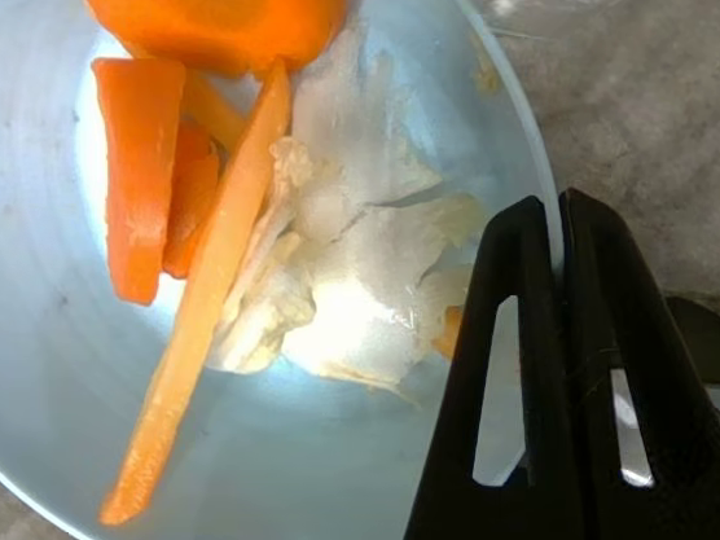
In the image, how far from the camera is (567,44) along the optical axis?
26.00 inches

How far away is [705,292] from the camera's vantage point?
0.703 meters

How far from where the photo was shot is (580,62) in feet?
2.172

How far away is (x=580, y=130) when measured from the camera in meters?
0.682

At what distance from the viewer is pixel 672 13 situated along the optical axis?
0.629 meters

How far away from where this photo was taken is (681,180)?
67.3 cm

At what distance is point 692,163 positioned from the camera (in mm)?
666

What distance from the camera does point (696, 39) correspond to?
63.0cm

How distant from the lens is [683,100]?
65.0 centimetres
